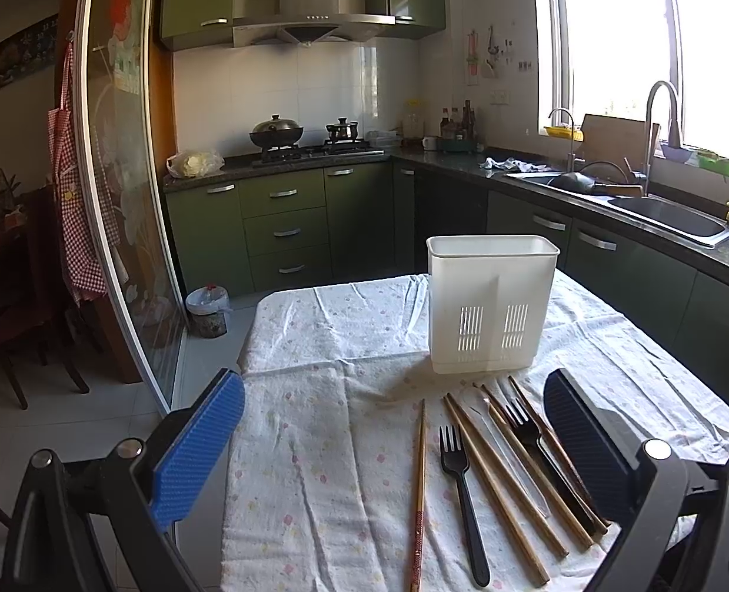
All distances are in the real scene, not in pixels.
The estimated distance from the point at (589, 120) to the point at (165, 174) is 7 feet.
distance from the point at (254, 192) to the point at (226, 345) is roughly 3 feet
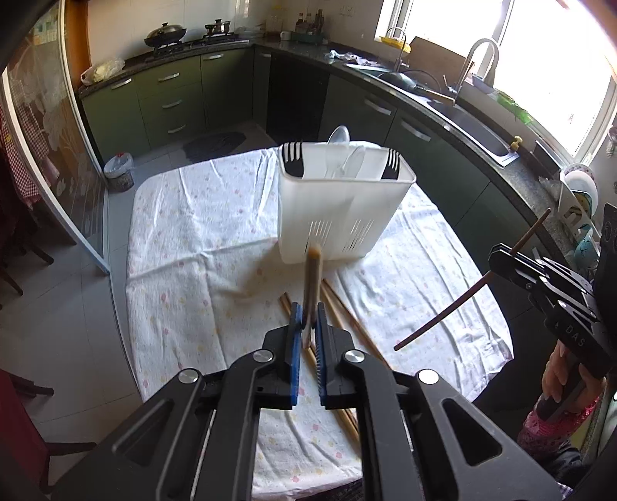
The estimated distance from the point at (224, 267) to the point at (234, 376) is 1 foot.
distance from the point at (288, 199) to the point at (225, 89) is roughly 6 feet
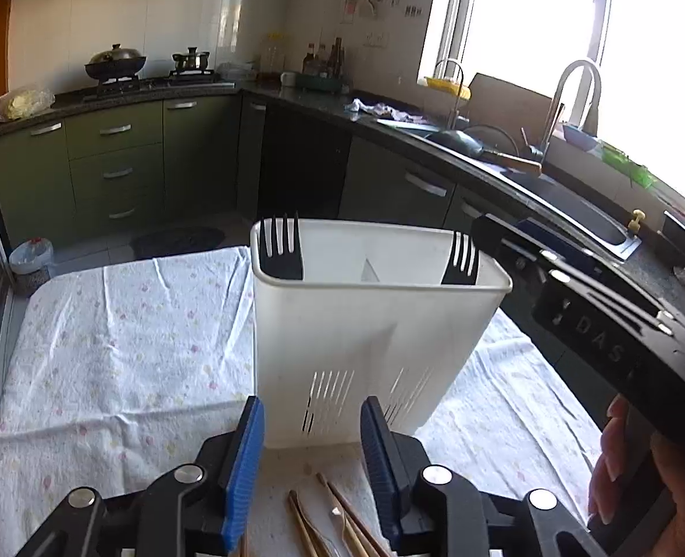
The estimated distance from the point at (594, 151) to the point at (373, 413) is 4 feet.
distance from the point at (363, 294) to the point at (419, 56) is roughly 5 feet
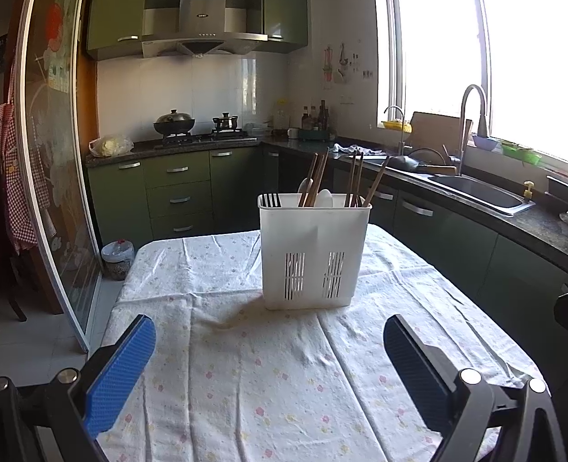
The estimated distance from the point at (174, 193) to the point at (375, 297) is 6 feet.
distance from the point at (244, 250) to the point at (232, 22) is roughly 8 feet
